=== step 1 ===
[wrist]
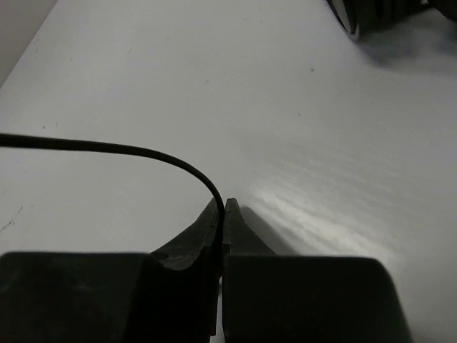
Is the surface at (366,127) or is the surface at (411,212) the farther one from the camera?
surface at (366,127)
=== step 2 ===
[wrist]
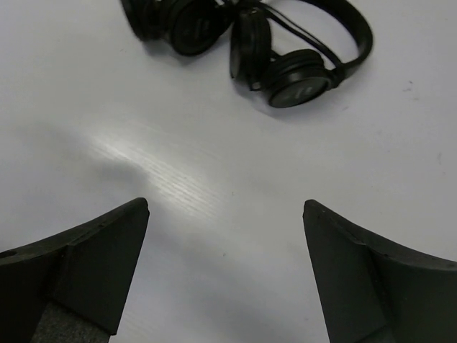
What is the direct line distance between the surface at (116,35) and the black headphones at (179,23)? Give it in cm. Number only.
10.4
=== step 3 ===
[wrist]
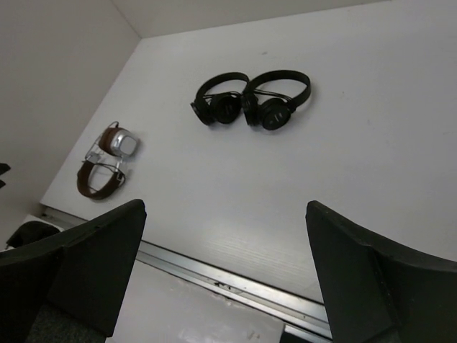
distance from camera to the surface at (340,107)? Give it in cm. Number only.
57.1
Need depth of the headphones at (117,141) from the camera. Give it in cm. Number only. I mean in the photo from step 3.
72.7
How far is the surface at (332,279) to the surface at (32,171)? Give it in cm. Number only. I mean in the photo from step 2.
31.5
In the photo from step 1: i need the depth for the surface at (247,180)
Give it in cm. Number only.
15.3
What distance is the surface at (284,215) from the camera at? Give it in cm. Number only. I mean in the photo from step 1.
13.6
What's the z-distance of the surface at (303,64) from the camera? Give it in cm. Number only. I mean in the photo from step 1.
16.0
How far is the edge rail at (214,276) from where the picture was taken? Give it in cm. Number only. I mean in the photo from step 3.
51.9
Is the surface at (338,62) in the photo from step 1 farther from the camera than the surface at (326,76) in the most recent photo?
no
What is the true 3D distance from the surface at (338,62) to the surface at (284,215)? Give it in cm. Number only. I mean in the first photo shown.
8.7
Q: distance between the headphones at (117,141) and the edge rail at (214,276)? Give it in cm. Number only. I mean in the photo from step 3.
42.7
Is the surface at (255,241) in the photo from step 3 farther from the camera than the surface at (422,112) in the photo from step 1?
yes
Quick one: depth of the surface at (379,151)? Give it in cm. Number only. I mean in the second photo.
30.6
